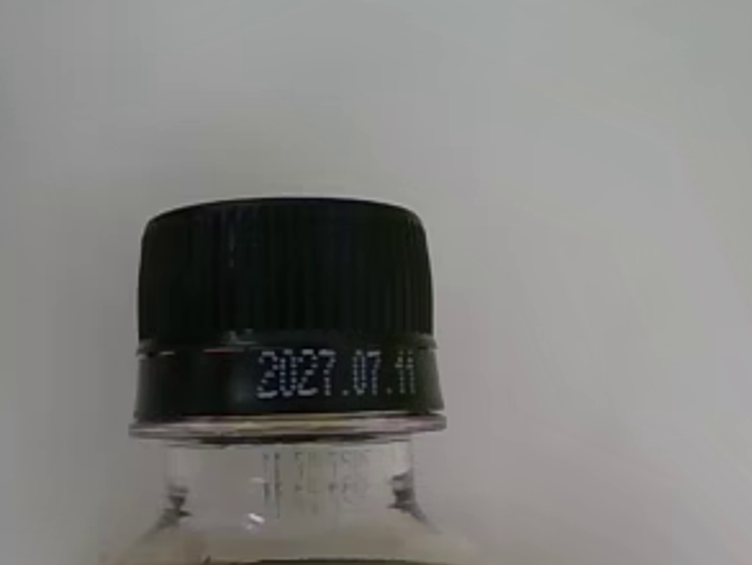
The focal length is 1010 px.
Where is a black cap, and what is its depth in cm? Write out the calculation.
Pixel: (239, 312)
Edge pixels: (139, 316), (431, 308)
Span in the image = sqrt((431 - 139)^2 + (316 - 308)^2) = 292 px
Physical span ≈ 3.3 cm
Depth = focal length * physical span / span in the image = 1010 * 3.3 / 292 = 11.4 cm
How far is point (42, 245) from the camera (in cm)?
15.5
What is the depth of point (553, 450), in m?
0.174
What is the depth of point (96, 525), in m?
0.155
